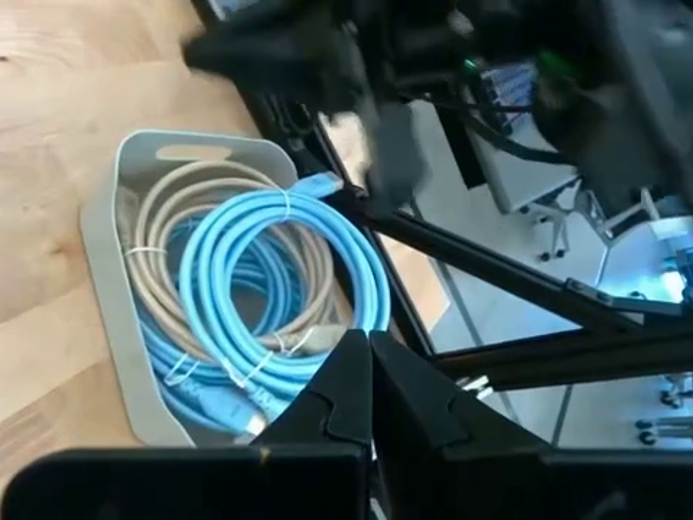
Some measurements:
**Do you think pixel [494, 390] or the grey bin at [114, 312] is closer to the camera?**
The grey bin at [114, 312].

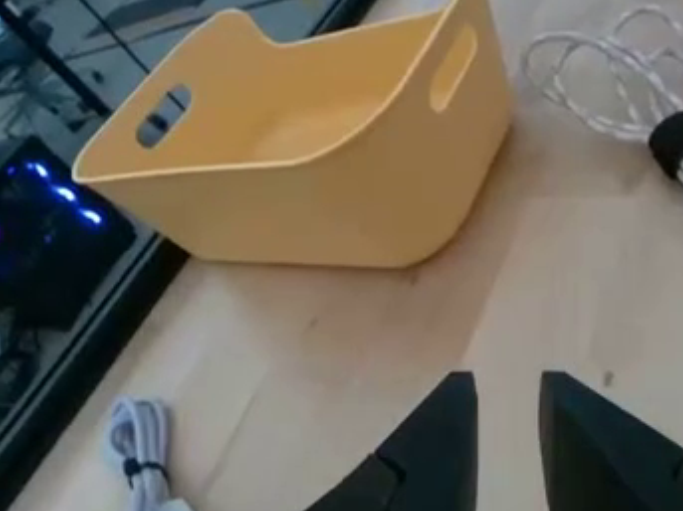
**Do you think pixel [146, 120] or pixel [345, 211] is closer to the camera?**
Pixel [345, 211].

